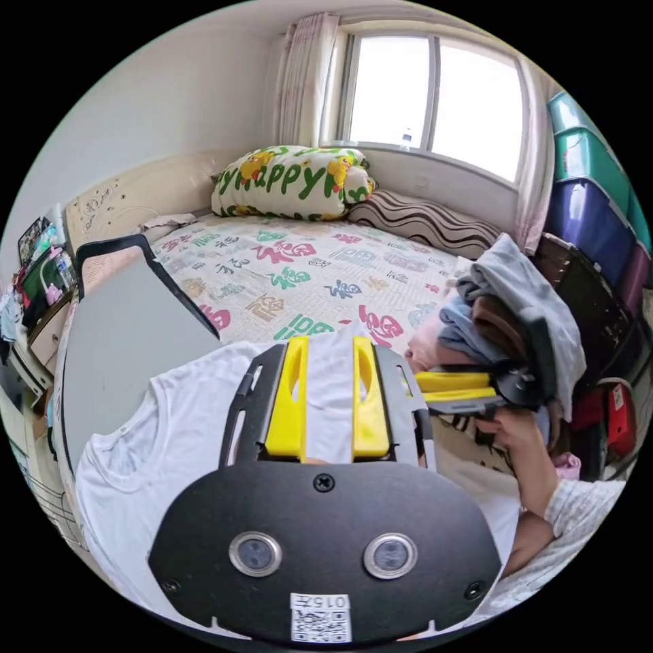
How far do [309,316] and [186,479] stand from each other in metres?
0.370

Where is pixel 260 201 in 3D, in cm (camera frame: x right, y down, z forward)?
(-44.2, -85.6, 102.5)

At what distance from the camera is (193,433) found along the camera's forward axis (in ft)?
0.667

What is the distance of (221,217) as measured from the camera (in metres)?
1.153

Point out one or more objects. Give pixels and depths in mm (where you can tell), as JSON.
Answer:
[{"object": "grey board", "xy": [115, 347]}, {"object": "patterned bed cover", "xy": [306, 272], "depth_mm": 551}, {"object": "white short-sleeve shirt", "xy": [171, 434], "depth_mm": 193}]

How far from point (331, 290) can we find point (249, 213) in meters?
1.132

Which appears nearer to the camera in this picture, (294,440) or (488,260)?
(294,440)

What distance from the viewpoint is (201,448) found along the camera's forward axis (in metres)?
0.192

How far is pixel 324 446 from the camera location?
217 millimetres

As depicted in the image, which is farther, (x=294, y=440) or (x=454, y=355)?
(x=454, y=355)

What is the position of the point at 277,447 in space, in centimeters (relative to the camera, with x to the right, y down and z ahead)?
(-1.8, 4.1, 6.0)

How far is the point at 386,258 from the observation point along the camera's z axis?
685 millimetres

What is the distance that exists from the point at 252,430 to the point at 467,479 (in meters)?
0.305

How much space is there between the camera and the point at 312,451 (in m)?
0.210

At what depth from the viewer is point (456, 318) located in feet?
0.865

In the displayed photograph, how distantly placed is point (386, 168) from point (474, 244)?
2.774 ft

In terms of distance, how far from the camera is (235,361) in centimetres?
29.3

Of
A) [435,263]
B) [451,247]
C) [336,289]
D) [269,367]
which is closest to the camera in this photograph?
[269,367]
